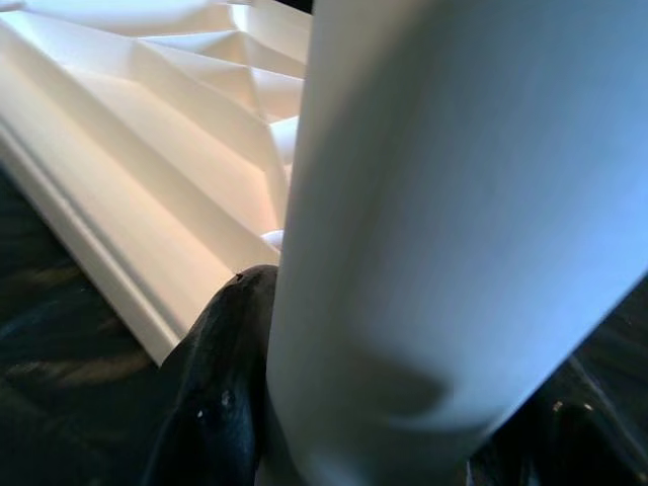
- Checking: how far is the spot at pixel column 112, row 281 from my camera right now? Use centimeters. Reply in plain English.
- I'd say 13.5 centimeters.
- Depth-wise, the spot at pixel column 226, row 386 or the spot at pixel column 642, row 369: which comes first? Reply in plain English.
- The spot at pixel column 226, row 386 is closest.
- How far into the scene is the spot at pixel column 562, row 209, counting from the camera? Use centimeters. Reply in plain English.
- Looks like 4.7 centimeters.
